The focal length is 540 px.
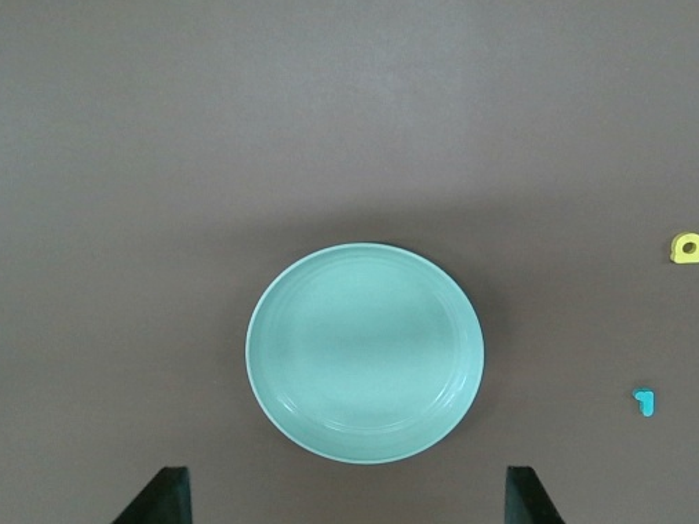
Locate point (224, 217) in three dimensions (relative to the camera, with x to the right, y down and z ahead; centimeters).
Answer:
(-10.3, -3.7, 45.0)

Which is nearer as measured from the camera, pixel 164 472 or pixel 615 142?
pixel 164 472

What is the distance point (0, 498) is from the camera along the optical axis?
526mm

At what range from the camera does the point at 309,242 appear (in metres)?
0.45

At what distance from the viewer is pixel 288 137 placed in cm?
43.2

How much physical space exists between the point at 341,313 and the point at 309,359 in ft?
0.17

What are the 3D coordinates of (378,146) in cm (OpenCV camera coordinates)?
(2.4, -9.2, 42.8)

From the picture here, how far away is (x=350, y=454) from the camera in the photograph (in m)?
0.47

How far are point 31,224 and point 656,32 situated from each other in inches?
20.66

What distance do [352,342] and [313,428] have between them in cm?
8.6

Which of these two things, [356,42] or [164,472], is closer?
[164,472]

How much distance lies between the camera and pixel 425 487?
49.5 centimetres

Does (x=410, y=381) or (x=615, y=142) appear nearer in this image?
(x=615, y=142)

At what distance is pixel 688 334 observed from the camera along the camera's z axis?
445mm

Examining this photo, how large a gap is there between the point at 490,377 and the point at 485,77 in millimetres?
252

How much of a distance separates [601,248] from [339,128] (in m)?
0.24

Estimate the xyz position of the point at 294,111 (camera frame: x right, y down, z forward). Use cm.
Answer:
(-4.3, -11.9, 42.7)

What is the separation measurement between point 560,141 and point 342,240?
7.59 inches

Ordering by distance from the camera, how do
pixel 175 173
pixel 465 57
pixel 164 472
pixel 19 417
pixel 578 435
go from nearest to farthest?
pixel 164 472 → pixel 465 57 → pixel 175 173 → pixel 578 435 → pixel 19 417

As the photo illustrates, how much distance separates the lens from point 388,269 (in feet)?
1.45

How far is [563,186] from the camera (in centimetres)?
42.5

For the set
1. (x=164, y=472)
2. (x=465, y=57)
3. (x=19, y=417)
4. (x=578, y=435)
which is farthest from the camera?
(x=19, y=417)

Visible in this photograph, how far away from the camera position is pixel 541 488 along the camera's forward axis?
0.419ft
